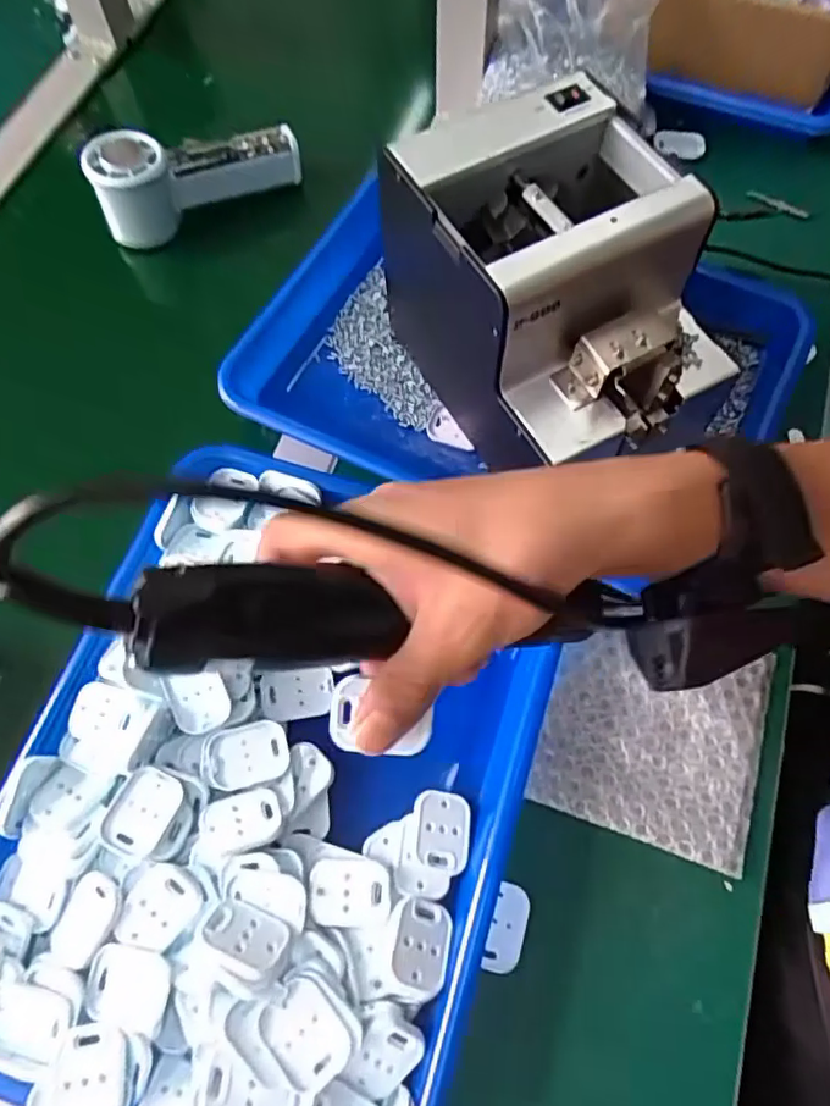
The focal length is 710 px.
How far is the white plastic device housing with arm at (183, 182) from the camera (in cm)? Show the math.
Edge pixels: (100, 211), (289, 127)
Physical size ≈ 15.0 cm
Size in pixels = sqrt((289 - 100)^2 + (211 - 127)^2) = 207 px
Depth = focal length * physical size / size in pixels = 710 * 15.0 / 207 = 51.4 cm
